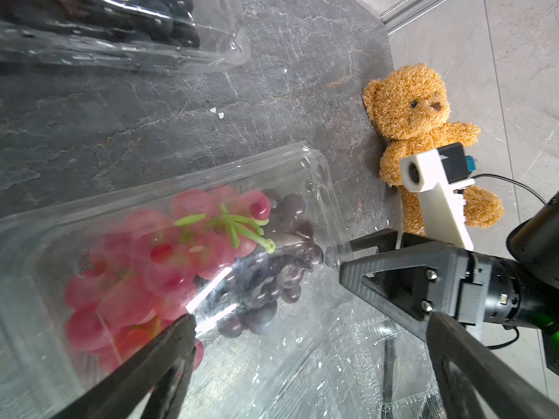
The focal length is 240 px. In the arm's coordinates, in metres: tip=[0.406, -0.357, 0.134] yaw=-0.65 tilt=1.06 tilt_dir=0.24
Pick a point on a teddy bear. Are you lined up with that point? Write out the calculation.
Teddy bear: at (405, 101)
Going straight down, the gripper lands at: (192, 304)
Error right in the image ≈ 0.257 m
Error up in the image ≈ 0.255 m
Image right, in the arm's axes = (cos(yaw), sin(yaw)) = (cos(-0.65), sin(-0.65)) = (0.796, -0.605)
Image up, in the arm's axes = (-sin(yaw), cos(yaw)) = (0.605, 0.796)
Move = error right × image right + error up × image up = 0.257 × (0.796, -0.605) + 0.255 × (0.605, 0.796) = (0.359, 0.047) m
Target = tip + move = (0.406, -0.357) + (0.359, 0.047) = (0.765, -0.310) m
Distance to move = √(0.359² + 0.047²) = 0.362 m
Lined up (within 0.02 m)? 0.362 ≥ 0.02, so no
